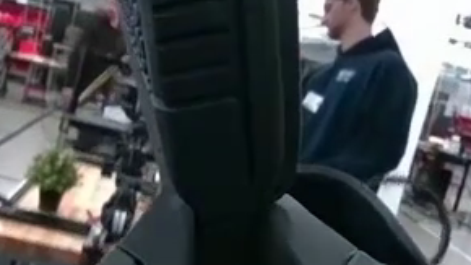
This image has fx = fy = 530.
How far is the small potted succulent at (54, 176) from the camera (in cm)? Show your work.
Real size ≈ 16.6 cm
Edge pixels: (44, 152), (62, 195)
Size in the image = √((62 − 44)² + (195 − 152)²) = 47 px
Distance = focal length × real size / size in the image = 530 × 16.6 / 47 = 187.2 cm
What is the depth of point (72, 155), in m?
1.898
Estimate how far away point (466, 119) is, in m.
5.178
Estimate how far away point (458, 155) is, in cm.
520.5
